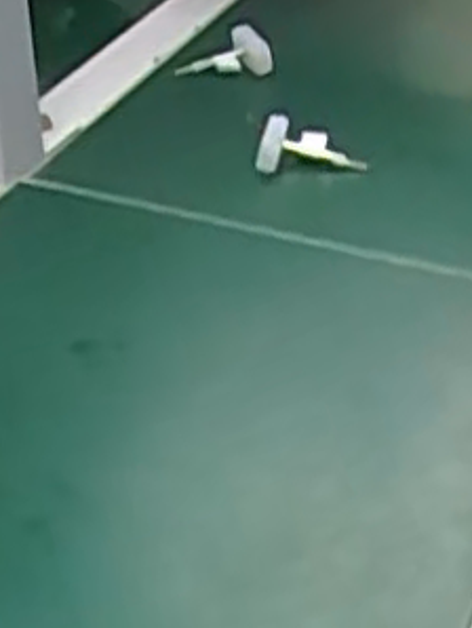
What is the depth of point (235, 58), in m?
0.745
